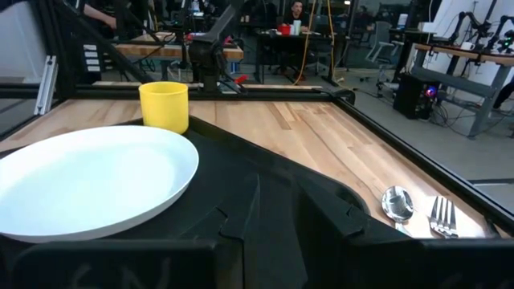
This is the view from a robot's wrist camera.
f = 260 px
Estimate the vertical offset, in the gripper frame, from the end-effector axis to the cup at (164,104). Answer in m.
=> Down by 0.043 meters
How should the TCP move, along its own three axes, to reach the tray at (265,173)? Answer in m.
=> Right by 0.004 meters / down by 0.134 meters / forward by 0.275 meters
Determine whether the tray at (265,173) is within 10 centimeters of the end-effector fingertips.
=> No
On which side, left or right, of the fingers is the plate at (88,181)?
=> Left
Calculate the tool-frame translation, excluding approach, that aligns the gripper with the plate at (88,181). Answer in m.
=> Left by 0.244 meters / down by 0.120 meters
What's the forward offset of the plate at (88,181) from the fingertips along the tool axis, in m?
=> 0.224 meters
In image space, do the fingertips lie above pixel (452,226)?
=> Yes
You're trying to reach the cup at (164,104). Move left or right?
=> Left
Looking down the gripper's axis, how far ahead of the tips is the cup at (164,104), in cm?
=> 36.5 centimeters
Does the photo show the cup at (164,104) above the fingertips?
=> Yes
